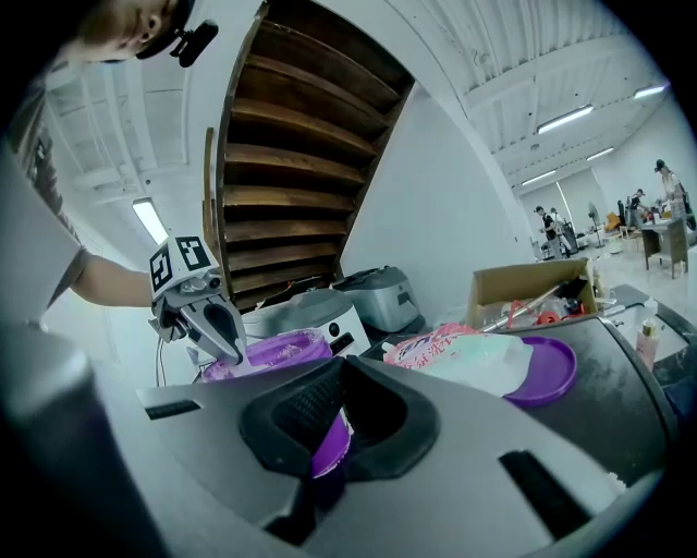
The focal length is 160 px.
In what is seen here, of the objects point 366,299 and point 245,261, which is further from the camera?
point 245,261

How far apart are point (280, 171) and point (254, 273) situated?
3.218ft

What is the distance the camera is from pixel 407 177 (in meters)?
1.19

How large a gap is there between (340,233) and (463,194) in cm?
118.9

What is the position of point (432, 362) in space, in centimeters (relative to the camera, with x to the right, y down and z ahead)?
(13.0, 13.4, 22.5)

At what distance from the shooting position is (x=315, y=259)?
1856 mm

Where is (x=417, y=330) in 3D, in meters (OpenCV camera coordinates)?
(0.496, 0.394, 1.123)

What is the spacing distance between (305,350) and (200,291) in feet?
0.57

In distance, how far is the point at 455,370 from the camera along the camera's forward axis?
168 millimetres

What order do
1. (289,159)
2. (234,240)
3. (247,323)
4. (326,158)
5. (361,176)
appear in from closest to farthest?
(247,323), (289,159), (234,240), (326,158), (361,176)

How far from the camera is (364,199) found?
60.06 inches

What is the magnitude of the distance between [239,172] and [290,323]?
100.2cm

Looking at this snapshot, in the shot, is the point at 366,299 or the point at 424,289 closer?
the point at 366,299

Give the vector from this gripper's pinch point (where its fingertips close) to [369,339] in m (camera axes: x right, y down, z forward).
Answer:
(0.135, 0.355, 0.923)

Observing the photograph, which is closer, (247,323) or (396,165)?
(247,323)

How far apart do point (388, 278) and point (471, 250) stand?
64.3 centimetres

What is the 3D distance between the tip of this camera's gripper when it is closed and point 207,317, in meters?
0.20

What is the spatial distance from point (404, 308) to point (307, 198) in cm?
114.0

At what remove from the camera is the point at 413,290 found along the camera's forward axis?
137.6cm

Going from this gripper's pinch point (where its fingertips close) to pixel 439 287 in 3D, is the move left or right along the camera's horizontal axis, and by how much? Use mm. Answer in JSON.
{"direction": "right", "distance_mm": 723}

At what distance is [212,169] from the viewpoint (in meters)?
0.88

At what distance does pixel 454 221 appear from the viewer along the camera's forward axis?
3.422 feet

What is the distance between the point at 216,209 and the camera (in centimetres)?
82.5

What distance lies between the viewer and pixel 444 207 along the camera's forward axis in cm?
106.6

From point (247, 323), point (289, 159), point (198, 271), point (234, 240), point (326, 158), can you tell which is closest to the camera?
point (198, 271)

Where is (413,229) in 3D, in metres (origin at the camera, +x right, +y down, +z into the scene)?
(0.518, -0.392, 1.269)

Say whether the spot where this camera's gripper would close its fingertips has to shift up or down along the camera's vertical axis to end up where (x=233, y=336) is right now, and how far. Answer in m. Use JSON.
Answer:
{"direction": "down", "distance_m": 0.031}
